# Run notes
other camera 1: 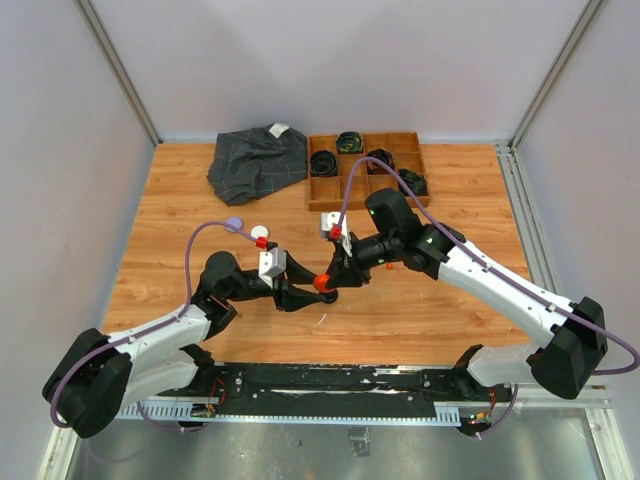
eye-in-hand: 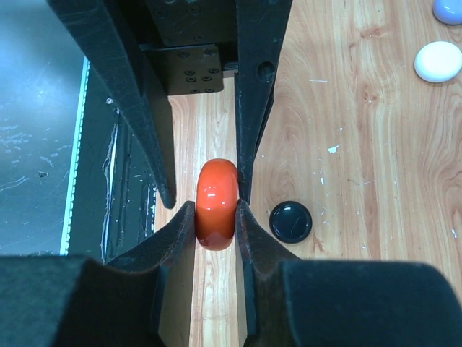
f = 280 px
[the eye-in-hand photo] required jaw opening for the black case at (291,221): 0.048 m.
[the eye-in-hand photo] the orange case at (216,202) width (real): 0.020 m.
